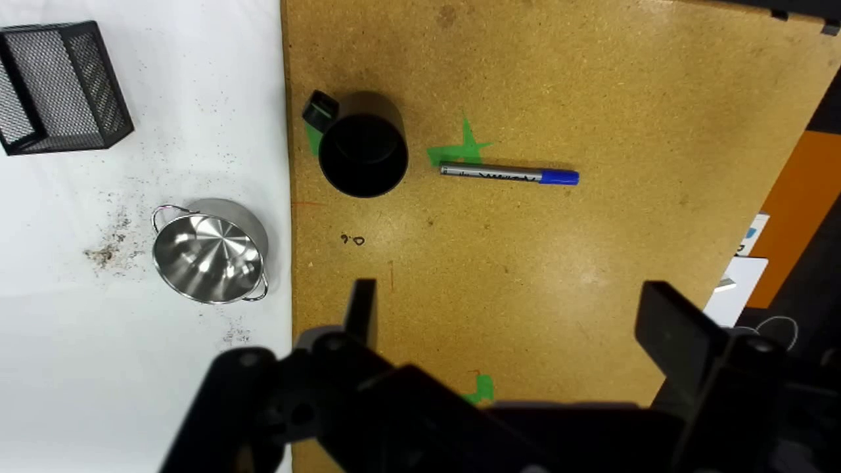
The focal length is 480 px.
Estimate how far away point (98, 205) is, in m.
0.566
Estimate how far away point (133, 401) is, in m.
0.734
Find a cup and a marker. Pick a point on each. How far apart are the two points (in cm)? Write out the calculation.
Cup: pixel (363, 152), depth ≈ 51.8 cm
Marker: pixel (547, 176), depth ≈ 57.3 cm
Difference across the image ≈ 21.3 cm
Depth difference = 57.3 - 51.8 = 5.5 cm
Total distance = √(difference across the image² + depth difference²) = √(21.3² + 5.5²) = 22.0 cm
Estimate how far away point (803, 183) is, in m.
1.234
